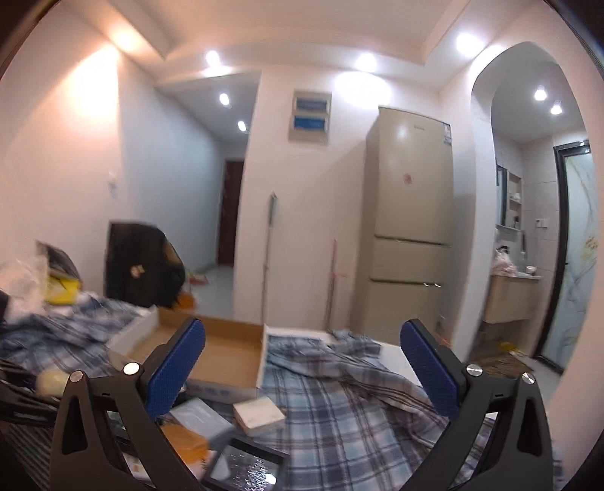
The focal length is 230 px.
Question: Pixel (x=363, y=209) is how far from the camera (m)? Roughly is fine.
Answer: In this image, the depth of pixel (x=363, y=209) is roughly 1.6 m.

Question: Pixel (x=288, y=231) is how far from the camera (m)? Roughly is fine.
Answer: In this image, the depth of pixel (x=288, y=231) is roughly 1.7 m.

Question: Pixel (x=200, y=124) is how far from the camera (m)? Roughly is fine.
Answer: In this image, the depth of pixel (x=200, y=124) is roughly 3.0 m.

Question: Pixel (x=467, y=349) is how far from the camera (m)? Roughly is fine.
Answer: In this image, the depth of pixel (x=467, y=349) is roughly 1.4 m.

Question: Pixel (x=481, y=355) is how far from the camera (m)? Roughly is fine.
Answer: In this image, the depth of pixel (x=481, y=355) is roughly 1.5 m.

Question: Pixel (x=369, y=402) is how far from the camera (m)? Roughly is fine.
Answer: In this image, the depth of pixel (x=369, y=402) is roughly 0.3 m.

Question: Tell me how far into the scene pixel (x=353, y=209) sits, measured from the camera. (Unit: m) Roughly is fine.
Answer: Looking through the camera, pixel (x=353, y=209) is about 1.7 m away.

